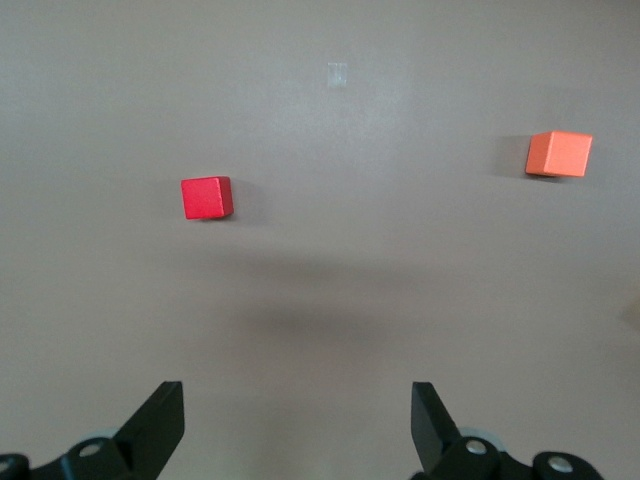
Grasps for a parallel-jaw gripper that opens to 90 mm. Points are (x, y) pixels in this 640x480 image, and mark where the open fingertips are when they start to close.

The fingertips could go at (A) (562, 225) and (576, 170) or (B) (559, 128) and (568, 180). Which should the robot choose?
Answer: B

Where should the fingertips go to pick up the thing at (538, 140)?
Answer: [[543, 190], [565, 120]]

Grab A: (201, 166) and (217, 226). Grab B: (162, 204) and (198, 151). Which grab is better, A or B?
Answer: A

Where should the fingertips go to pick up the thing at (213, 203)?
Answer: [[203, 171], [216, 222]]

